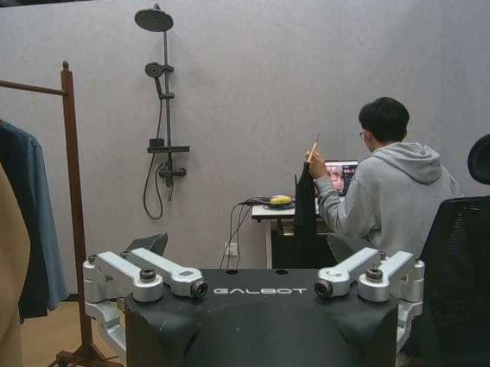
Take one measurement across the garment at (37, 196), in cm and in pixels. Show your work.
Actual size ≈ 63.1 cm
Edges: (20, 129), (63, 299)
Size in pixels = √((63 - 20)² + (299 - 129)²) = 175 px
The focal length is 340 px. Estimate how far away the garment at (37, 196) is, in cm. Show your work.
Depth = focal length × actual size / size in pixels = 340 × 63.1 / 175 = 122.6 cm
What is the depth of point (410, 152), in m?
1.283
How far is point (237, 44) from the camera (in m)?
2.313
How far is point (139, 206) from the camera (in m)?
2.437
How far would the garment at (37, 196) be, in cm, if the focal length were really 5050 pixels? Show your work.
Depth = focal length × actual size / size in pixels = 5050 × 63.1 / 175 = 1820.9 cm
